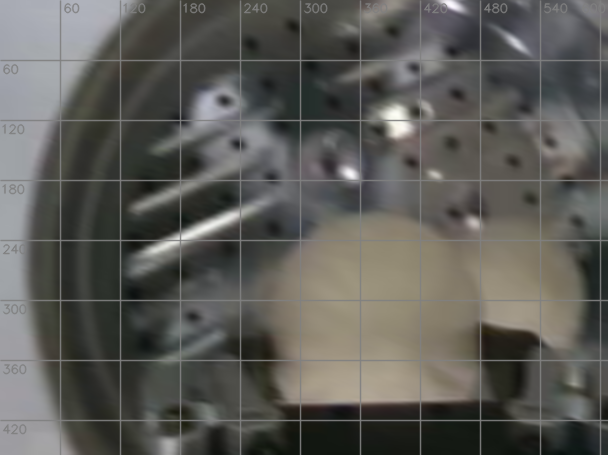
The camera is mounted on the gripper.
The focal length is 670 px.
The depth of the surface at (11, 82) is 0.490 m.
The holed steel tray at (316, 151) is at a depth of 0.355 m.
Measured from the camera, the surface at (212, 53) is 0.348 m away.
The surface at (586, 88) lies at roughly 0.331 m from the camera.
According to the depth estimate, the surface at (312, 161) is 0.354 m from the camera.
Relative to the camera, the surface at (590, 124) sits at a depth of 0.340 m.
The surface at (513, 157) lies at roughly 0.361 m from the camera.
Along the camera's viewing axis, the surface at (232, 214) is 0.347 m out.
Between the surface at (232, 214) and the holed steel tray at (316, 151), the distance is 0.055 m.
